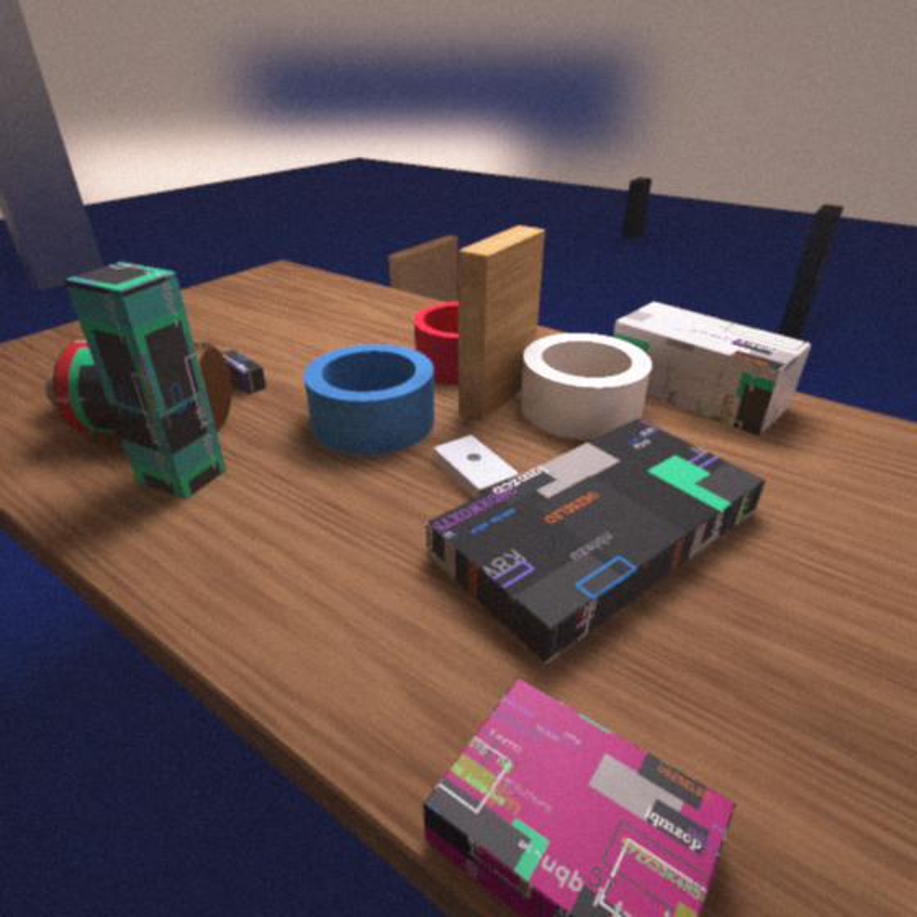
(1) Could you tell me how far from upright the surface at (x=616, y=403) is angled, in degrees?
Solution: 0
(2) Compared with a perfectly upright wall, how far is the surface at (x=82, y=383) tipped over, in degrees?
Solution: 31
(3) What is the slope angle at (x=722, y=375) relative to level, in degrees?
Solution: 90
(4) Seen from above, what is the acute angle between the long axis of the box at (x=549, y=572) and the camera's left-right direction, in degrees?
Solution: 38
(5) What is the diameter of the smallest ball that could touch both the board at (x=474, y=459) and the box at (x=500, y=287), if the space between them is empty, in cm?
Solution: 4
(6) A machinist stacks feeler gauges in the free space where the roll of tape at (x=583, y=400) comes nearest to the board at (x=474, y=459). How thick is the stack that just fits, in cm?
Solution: 6
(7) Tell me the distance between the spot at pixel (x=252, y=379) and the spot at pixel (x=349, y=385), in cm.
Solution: 9
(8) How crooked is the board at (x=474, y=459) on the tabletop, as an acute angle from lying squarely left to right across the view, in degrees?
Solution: 58
